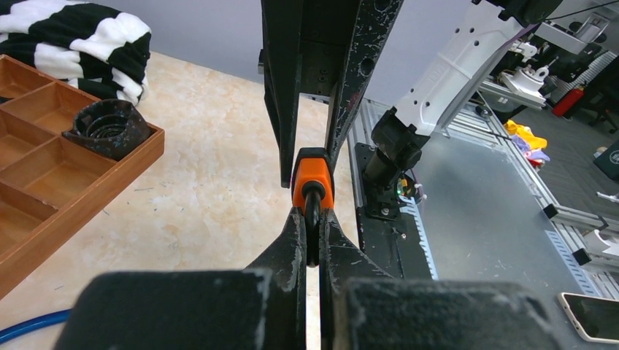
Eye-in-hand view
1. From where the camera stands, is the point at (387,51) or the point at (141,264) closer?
the point at (141,264)
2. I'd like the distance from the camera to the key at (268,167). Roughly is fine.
I don't see a key.
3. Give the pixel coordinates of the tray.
(51,171)
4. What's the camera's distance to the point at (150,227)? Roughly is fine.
~41 cm
